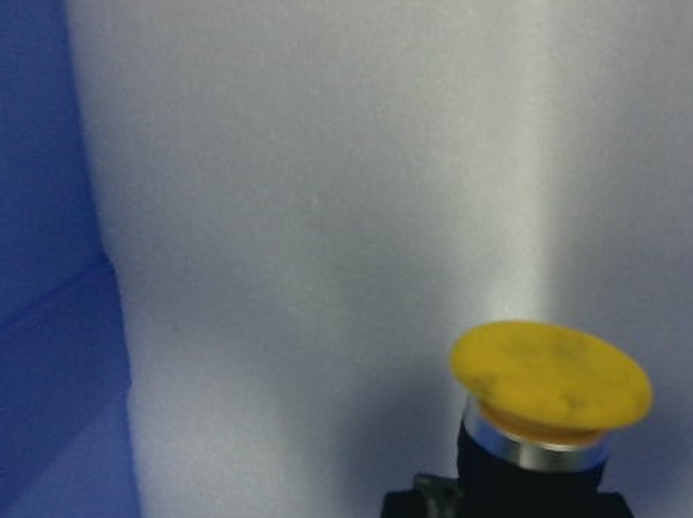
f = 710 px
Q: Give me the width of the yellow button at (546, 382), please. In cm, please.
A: 4.1
